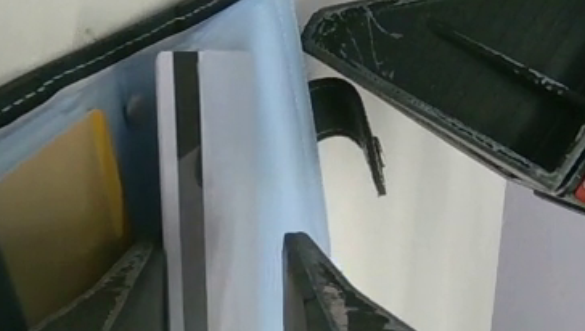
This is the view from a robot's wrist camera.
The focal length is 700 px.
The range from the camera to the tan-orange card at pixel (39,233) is 111 mm.
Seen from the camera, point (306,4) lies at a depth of 222 mm.
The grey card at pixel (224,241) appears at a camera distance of 164 mm.
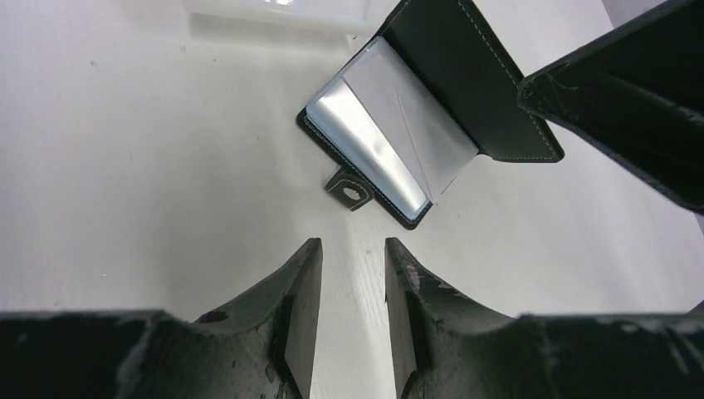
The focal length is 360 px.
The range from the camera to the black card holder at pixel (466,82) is 184 mm.
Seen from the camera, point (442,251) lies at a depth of 247 mm.
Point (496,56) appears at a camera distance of 158 mm.
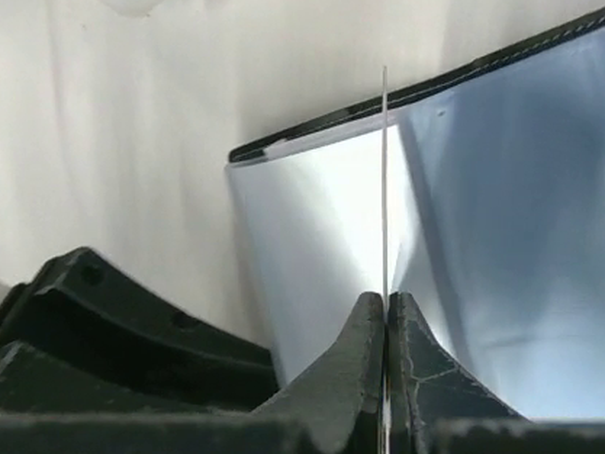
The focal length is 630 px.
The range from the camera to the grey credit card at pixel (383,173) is 186 mm.
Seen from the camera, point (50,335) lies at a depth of 204 mm.
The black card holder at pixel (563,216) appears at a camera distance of 150 mm.
